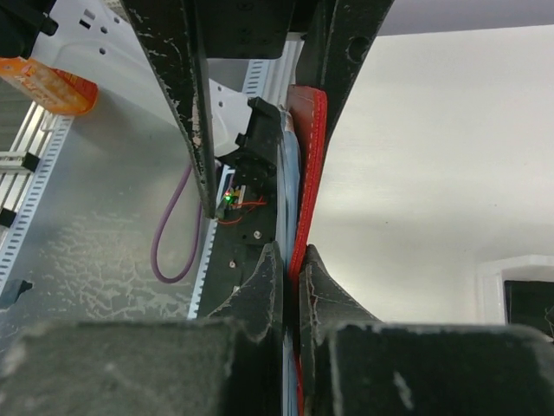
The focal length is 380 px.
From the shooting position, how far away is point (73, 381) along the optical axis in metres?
0.032

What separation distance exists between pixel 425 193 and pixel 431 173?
30 millimetres

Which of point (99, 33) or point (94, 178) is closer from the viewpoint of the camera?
point (99, 33)

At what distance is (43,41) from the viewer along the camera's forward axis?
0.308 metres

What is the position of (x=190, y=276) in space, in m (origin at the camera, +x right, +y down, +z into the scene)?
(-0.121, 0.096, 0.532)

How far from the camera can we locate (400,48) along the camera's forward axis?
0.581 metres

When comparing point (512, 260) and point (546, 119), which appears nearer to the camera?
point (512, 260)

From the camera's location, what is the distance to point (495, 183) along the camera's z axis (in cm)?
46.1

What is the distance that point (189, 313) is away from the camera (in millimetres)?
511

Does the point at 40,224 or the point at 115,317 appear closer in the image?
the point at 115,317

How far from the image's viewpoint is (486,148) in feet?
1.578

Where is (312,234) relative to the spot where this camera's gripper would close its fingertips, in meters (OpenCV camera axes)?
(0.042, 0.019, 0.358)

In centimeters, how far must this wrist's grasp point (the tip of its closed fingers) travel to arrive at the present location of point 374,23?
8.7

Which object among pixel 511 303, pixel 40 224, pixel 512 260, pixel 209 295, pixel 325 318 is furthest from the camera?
pixel 40 224

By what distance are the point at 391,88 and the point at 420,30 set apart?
0.146 metres

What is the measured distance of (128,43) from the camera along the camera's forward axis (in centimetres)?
33.5

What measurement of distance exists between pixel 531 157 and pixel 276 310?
50.6 cm

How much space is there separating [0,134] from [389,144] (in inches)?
87.05

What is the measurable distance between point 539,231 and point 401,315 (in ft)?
0.633

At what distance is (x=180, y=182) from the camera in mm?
595

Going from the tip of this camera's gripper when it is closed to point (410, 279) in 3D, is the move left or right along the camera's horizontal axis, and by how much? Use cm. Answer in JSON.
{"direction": "right", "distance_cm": 15.7}

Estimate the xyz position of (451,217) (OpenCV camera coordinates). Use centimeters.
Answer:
(22.2, 1.2, 46.2)

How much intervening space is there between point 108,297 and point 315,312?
547 millimetres

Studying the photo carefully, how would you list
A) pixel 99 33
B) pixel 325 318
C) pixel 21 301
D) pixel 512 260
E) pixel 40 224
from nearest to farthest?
pixel 325 318, pixel 99 33, pixel 512 260, pixel 21 301, pixel 40 224

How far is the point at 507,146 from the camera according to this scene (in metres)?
0.474

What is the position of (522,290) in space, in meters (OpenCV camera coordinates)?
(0.272, 0.092, 0.396)

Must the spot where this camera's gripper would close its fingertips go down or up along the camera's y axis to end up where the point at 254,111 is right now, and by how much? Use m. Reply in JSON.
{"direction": "up", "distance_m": 0.125}
